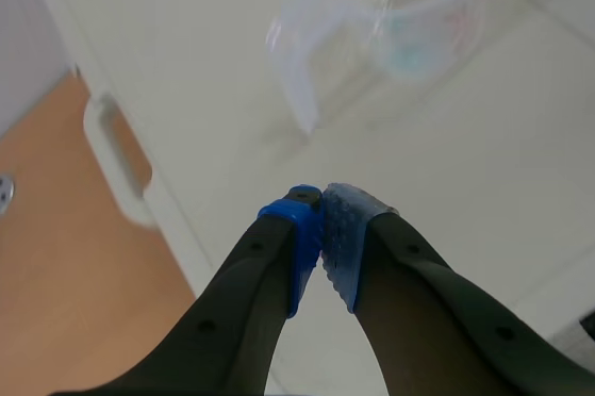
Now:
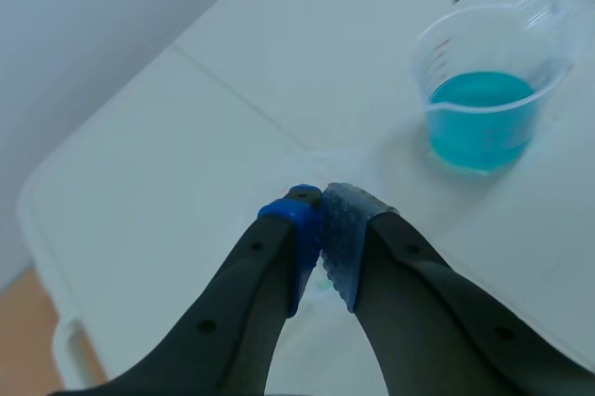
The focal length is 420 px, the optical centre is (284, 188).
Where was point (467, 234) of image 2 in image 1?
[590, 8]
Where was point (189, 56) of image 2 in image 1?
out of view
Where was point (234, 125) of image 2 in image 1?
out of view
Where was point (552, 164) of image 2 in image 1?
out of view
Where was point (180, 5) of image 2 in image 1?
out of view
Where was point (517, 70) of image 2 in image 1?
out of view
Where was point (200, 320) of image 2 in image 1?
on the gripper
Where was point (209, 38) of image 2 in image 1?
out of view
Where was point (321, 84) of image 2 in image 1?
out of view
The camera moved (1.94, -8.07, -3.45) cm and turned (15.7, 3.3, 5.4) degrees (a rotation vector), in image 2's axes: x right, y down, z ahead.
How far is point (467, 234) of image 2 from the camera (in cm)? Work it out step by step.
In image 1: (590, 8)
Lens distortion: small
With the camera's turn undone = (590, 8) rotated by (-15.7, -3.3, -5.4) degrees = (522, 113)
Parallax in y = 113 - 234 = -121 px
Pixels from centre = 113 - 188 = -75 px
Depth = (focal length * move down - pixels from centre * move ahead) / parallax = (420 * (-8.07) - (-75) * (-3.45)) / (-121) = (-3389.4 - 258.75) / (-121) = -3648.15 / (-121) = 30.2 cm
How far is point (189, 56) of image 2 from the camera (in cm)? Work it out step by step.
In image 1: out of view, so can't triangulate
Depth by eye: about 50.7 cm
